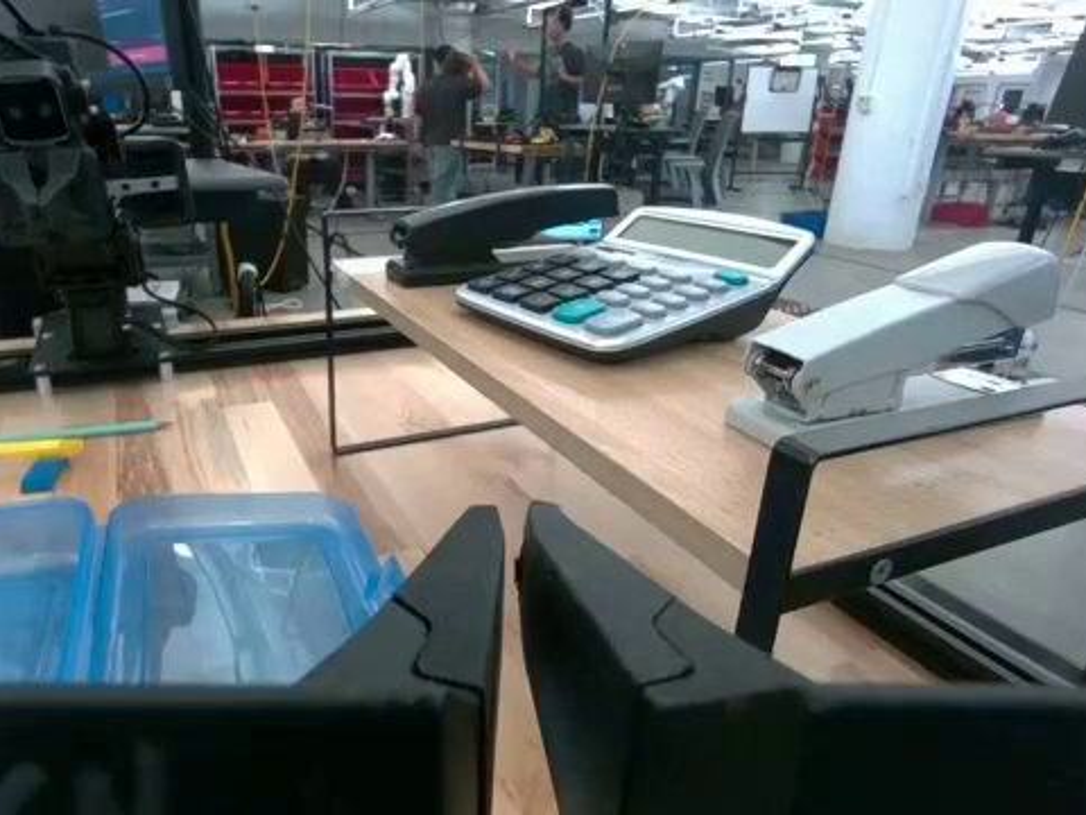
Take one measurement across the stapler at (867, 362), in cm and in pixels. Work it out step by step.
True size ≈ 12.8 cm
Endpoints: (726, 419), (1058, 287)
Size in pixels = √((1058 − 726)² + (419 − 287)²) = 357 px
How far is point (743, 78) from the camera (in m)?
3.971
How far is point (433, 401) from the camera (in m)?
0.681
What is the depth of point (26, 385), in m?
0.694
